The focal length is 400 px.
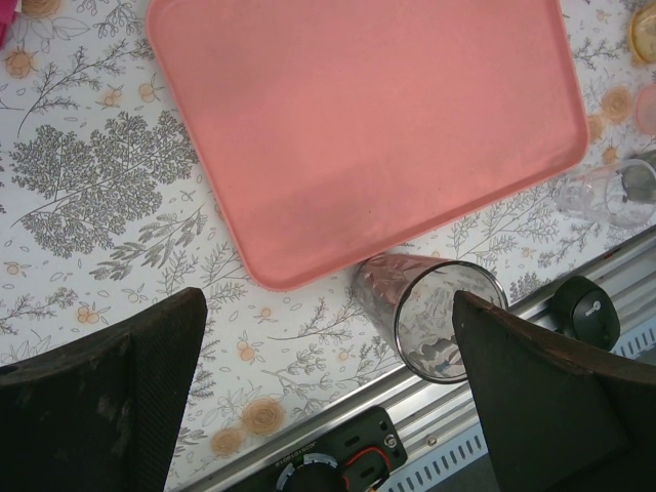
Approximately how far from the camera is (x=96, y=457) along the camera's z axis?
81mm

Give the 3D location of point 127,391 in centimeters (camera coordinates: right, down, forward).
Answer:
(-4.5, 3.3, 9.2)

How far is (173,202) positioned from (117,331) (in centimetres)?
26.7

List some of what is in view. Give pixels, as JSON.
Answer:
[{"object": "smoky dark glass tumbler", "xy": [432, 318]}]

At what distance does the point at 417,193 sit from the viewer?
392mm

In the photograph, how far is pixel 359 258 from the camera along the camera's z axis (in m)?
0.376

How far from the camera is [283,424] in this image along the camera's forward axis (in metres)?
0.391

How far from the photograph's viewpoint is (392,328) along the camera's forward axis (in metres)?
0.259

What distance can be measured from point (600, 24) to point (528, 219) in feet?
0.719

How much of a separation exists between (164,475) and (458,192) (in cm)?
36.1

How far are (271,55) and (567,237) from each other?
363 mm

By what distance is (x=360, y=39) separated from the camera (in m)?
0.363

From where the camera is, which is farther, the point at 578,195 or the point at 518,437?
the point at 578,195

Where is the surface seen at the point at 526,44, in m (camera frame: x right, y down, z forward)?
(0.204, -0.204, 0.400)

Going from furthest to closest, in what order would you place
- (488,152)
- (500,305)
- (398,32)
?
(488,152) → (398,32) → (500,305)

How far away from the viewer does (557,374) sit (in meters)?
0.080

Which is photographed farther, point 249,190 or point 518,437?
point 249,190

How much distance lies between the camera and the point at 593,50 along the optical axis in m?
0.422
